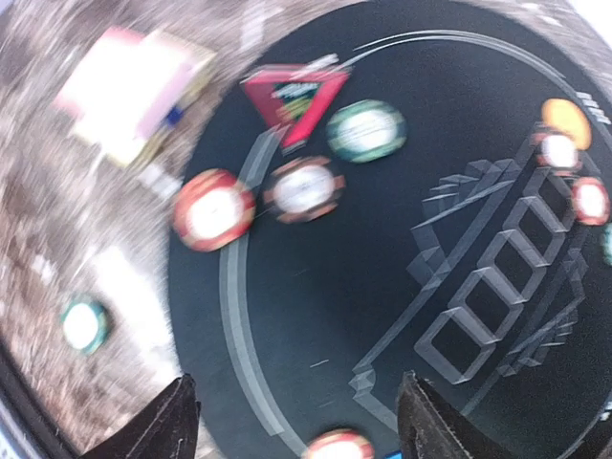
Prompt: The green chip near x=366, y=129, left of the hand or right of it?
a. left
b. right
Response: b

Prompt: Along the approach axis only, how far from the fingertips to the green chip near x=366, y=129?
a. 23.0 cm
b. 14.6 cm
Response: b

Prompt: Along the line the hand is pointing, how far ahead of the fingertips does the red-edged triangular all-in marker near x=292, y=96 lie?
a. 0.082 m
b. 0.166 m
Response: b

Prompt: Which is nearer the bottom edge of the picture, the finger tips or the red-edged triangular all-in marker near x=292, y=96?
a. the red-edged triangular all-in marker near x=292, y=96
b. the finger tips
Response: b

